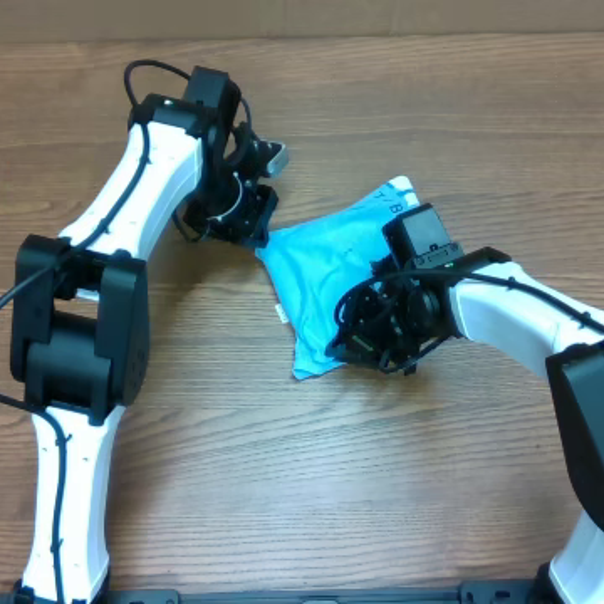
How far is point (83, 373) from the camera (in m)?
0.576
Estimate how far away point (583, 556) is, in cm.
61.3
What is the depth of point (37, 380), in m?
0.584
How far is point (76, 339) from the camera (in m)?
0.579
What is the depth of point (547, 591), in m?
0.705
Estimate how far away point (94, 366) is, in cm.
57.4
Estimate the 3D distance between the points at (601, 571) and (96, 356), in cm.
42.1
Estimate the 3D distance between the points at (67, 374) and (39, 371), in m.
0.023
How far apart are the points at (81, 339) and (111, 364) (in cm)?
3.1
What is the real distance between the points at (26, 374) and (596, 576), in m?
0.472
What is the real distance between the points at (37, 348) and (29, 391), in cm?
3.7
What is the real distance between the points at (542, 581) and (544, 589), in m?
0.010
